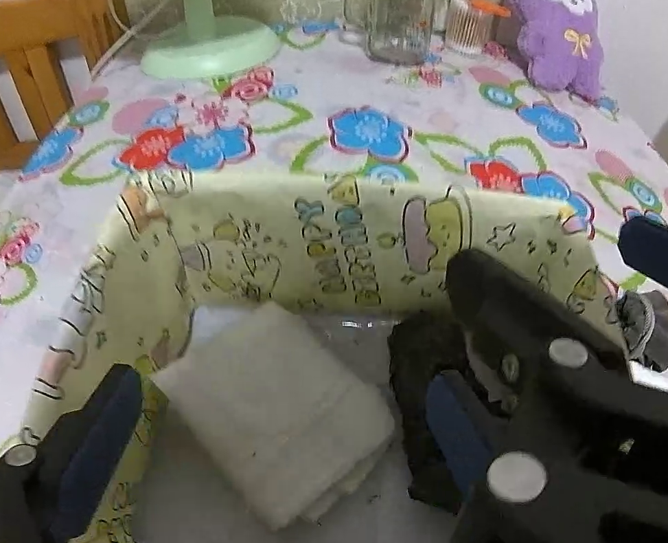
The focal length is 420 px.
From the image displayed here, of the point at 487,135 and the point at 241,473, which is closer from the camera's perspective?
the point at 241,473

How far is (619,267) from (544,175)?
4.27 inches

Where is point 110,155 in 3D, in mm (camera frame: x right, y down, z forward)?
(-194, -102, 324)

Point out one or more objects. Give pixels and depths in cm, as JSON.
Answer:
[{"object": "purple plush bunny", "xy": [563, 20], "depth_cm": 40.8}, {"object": "yellow cartoon-print fabric box", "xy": [347, 230], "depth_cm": 17.6}, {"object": "folded white towel", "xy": [278, 416], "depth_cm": 16.4}]

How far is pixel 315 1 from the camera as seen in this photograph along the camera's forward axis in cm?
50.9

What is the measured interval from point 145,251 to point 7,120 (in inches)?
28.86

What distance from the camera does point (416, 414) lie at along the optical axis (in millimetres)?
176

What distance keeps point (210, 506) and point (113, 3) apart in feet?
2.020

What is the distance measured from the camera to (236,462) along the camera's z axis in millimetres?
150

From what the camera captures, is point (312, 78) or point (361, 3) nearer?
point (312, 78)

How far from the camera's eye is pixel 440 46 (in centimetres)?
50.6

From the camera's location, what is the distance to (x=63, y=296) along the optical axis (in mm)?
233

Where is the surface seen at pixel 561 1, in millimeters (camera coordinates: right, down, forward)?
(304, -334, 402)

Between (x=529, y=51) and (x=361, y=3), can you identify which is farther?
(x=361, y=3)

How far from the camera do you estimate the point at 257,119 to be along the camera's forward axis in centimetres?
36.2

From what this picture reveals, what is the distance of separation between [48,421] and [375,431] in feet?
0.416

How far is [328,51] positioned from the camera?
0.466m

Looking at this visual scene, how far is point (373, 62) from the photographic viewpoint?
45.0 cm
